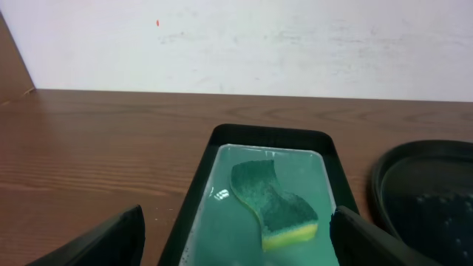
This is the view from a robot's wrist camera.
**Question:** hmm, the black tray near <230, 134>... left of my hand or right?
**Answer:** Pretty sure it's left.

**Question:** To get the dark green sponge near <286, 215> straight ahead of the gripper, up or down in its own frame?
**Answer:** Shift down.

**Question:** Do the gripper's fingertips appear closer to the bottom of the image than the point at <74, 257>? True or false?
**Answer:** False.

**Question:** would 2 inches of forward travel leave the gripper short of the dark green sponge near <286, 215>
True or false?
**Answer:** True

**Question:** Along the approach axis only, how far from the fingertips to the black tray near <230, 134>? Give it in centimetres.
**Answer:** About 29 centimetres along the axis.

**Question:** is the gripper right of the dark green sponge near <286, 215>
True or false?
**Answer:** False

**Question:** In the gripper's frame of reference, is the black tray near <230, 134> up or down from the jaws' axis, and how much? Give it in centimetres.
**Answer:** Move 11 centimetres down.

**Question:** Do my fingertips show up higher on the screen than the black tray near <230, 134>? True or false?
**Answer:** False.

